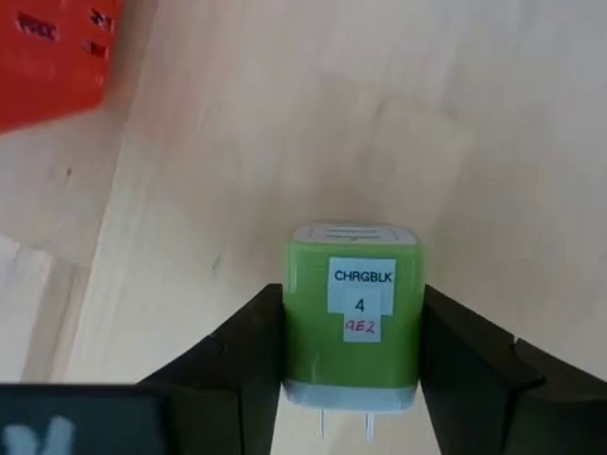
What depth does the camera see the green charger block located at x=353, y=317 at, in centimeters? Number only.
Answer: 8.9
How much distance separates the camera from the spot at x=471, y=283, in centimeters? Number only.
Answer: 11.9
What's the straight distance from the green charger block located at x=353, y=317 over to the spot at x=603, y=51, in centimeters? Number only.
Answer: 9.4
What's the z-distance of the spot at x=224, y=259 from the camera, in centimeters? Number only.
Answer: 12.4
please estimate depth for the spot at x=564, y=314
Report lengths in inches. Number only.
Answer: 4.7
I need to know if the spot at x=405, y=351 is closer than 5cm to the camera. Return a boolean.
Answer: false
